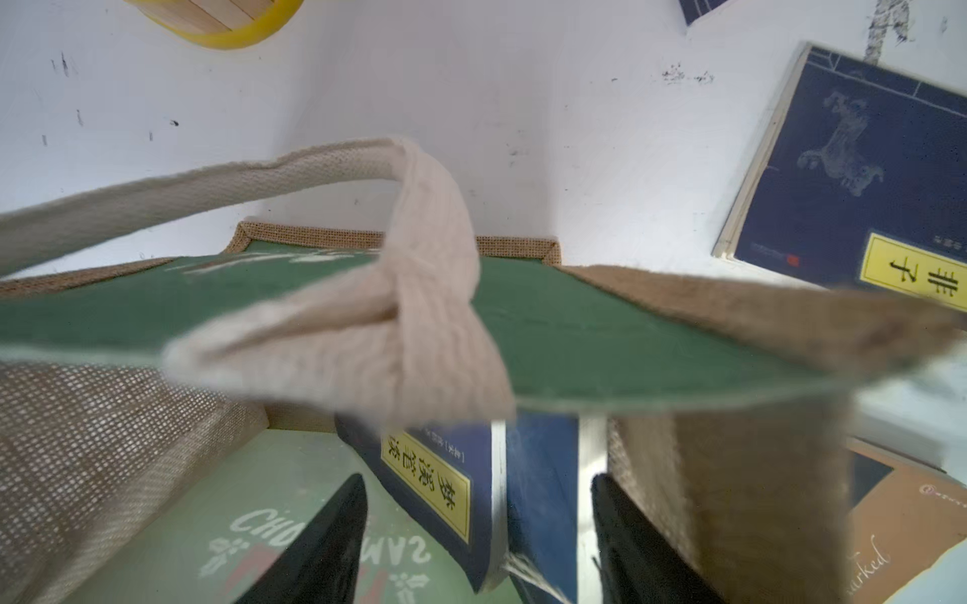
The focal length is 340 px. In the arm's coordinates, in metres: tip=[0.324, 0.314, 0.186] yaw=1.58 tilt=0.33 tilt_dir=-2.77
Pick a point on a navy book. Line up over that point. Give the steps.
Navy book: at (851, 206)
Going straight down, the gripper lands at: (509, 331)
Gap right in the picture ≈ 0.215 m
Gap up in the picture ≈ 0.086 m
Picture right, in the arm's axes = (cos(yaw), sin(yaw)) = (cos(1.58), sin(1.58)) = (-0.009, 1.000)
Picture up, in the arm's axes = (-sin(yaw), cos(yaw)) = (-1.000, -0.009)
Move = gap right × picture right + gap up × picture up = 0.215 × (-0.009, 1.000) + 0.086 × (-1.000, -0.009) = (-0.088, 0.214) m
Goal = tip + move = (0.324, 0.314) + (-0.088, 0.214) = (0.236, 0.528) m
Distance to move = √((-0.088)² + 0.214²) = 0.231 m
Already lined up (within 0.02 m)? 0.231 ≥ 0.02, so no
